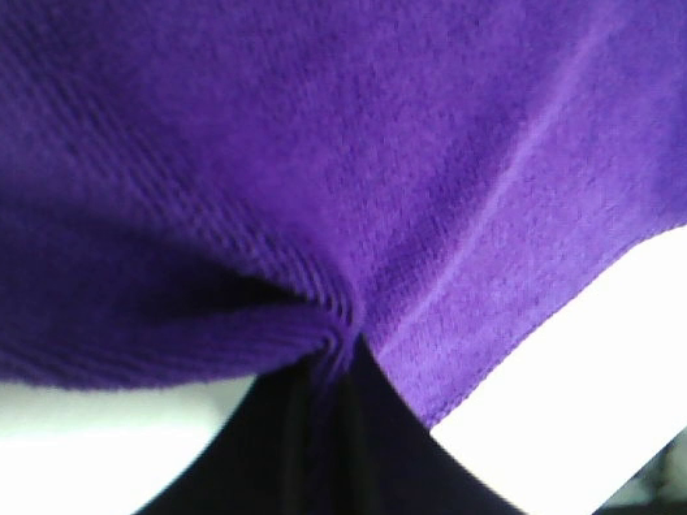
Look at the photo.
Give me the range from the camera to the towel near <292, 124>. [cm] 10.0 centimeters
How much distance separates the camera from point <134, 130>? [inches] 3.3 inches
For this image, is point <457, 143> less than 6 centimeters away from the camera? No
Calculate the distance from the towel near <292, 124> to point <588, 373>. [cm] 14.4 centimeters
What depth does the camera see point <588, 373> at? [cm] 20.3 centimeters
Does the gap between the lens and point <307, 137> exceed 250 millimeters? No
